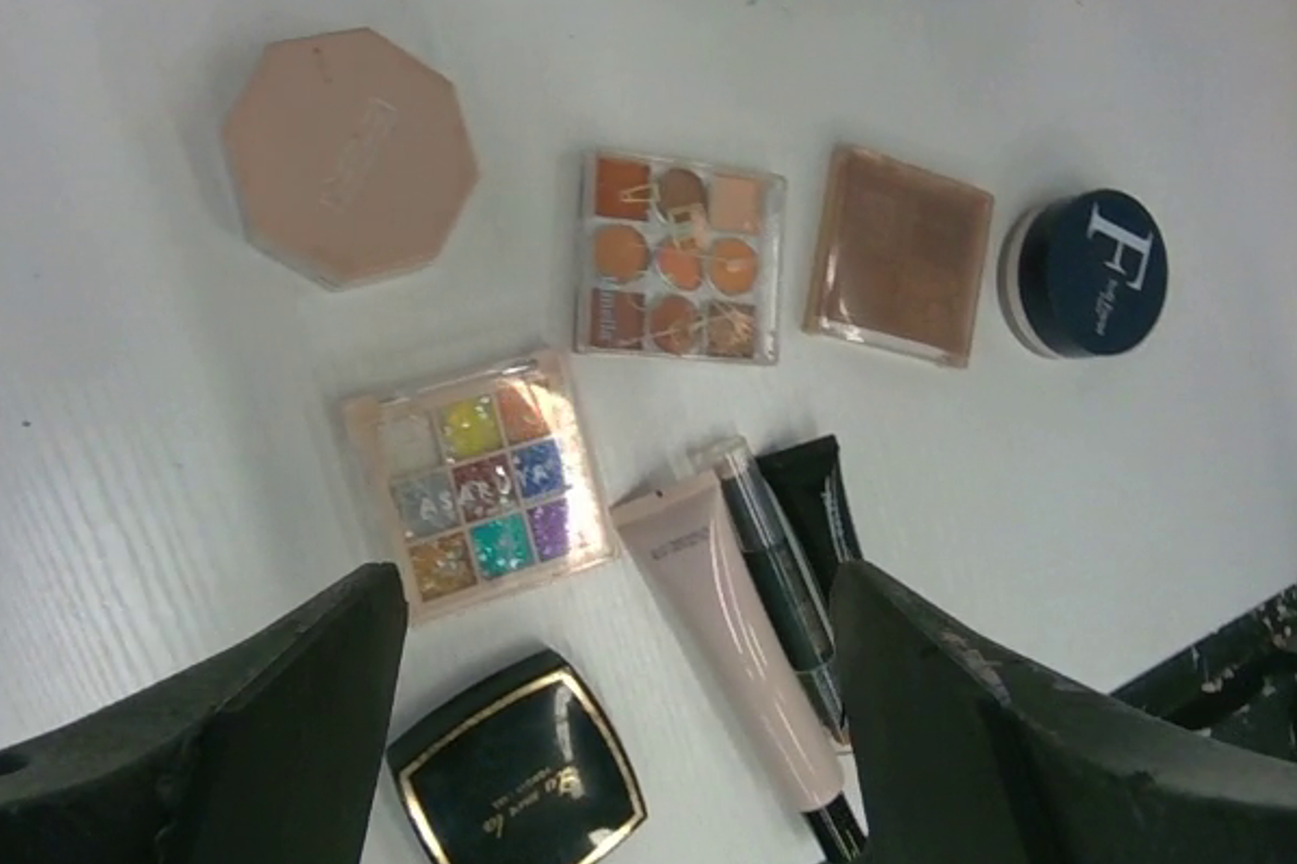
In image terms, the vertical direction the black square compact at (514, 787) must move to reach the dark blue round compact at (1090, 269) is up.
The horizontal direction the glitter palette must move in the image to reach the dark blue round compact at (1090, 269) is right.
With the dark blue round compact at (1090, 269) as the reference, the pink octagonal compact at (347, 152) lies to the left in the picture.
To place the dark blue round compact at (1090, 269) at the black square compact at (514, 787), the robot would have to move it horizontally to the left in the image.
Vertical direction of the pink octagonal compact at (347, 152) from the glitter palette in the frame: up
